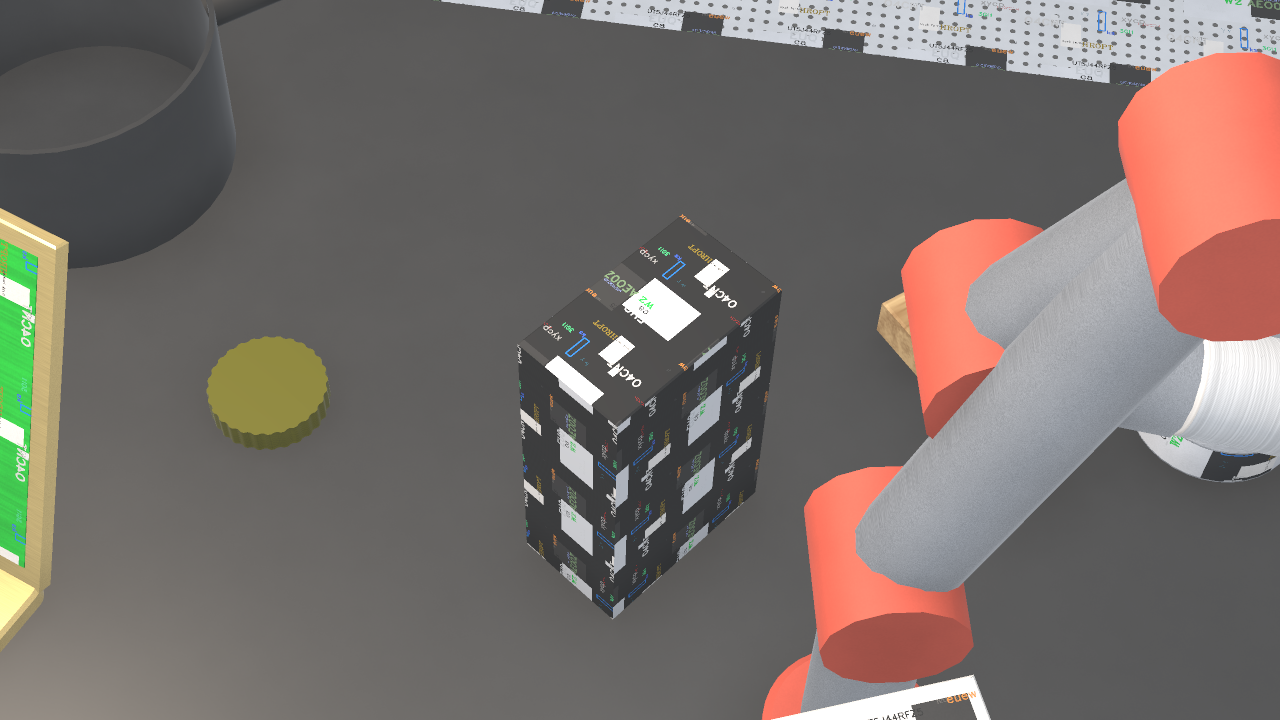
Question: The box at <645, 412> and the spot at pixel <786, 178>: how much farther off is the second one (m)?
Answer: 0.287

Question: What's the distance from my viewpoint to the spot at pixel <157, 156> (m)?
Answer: 1.017

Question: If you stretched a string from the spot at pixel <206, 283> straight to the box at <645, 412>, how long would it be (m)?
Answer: 0.338

